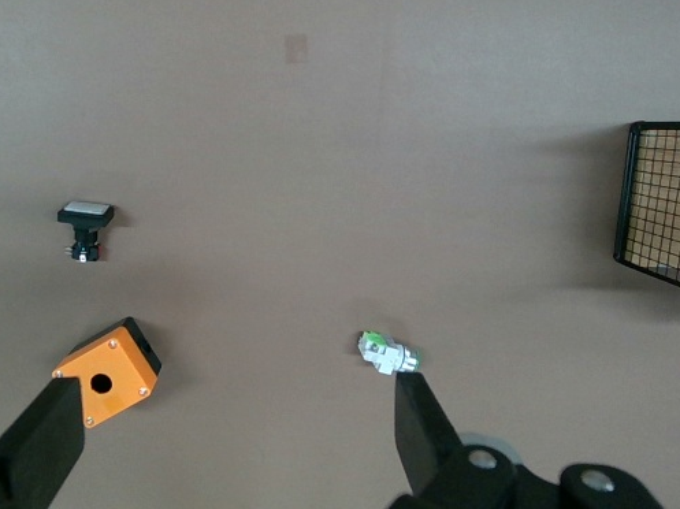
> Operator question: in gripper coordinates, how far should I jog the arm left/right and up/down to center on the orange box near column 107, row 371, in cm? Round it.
Left 16 cm; down 16 cm
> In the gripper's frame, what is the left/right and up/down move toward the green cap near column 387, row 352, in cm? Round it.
Right 13 cm; down 15 cm
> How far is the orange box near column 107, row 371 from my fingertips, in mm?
About 418 mm
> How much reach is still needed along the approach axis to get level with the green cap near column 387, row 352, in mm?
About 394 mm
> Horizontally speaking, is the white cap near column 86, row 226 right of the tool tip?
Nope
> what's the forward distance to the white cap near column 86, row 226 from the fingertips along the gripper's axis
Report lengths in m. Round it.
About 0.38 m
